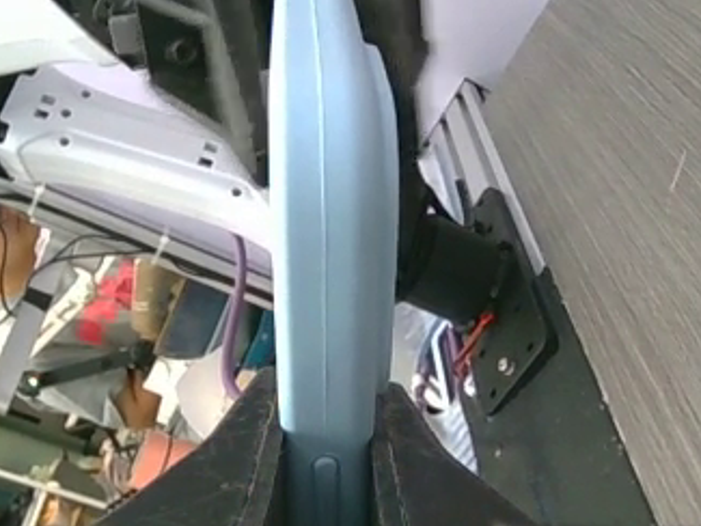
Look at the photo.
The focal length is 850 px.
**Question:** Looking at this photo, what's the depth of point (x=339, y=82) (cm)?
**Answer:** 10 cm.

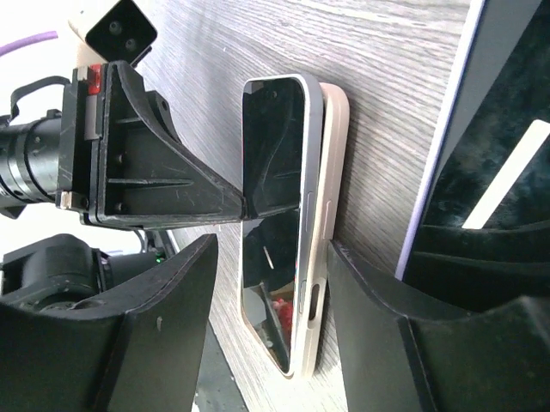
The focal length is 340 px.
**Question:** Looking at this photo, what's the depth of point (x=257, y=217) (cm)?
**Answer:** 19 cm.

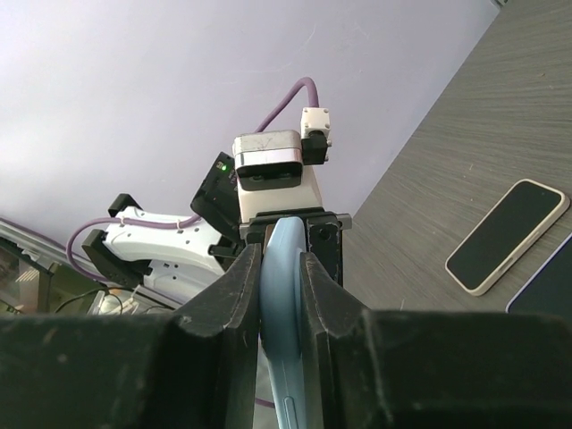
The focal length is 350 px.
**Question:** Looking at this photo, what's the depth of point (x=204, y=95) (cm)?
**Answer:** 74 cm.

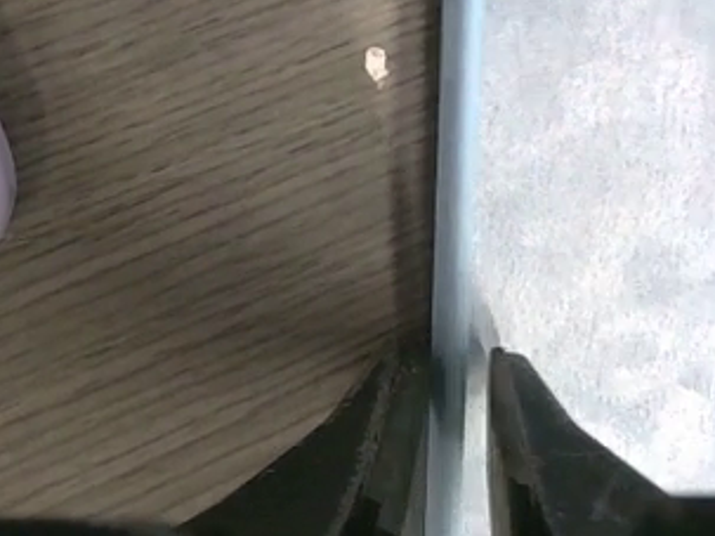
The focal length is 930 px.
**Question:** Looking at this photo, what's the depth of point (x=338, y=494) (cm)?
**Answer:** 9 cm.

